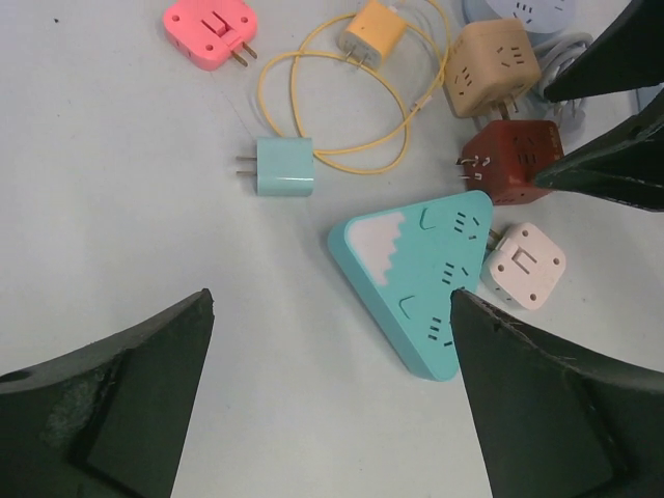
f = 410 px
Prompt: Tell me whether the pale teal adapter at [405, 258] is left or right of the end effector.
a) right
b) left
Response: a

